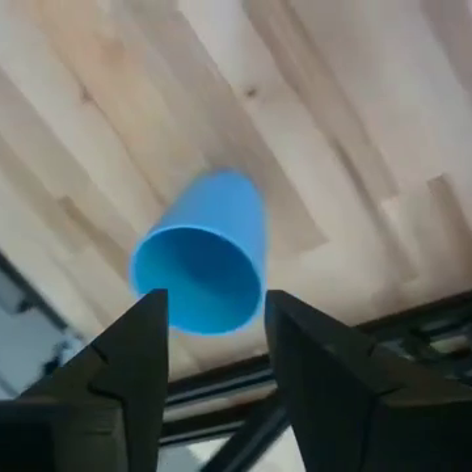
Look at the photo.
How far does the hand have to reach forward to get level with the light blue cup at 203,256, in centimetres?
18.4 cm
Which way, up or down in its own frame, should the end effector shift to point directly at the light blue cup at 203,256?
down
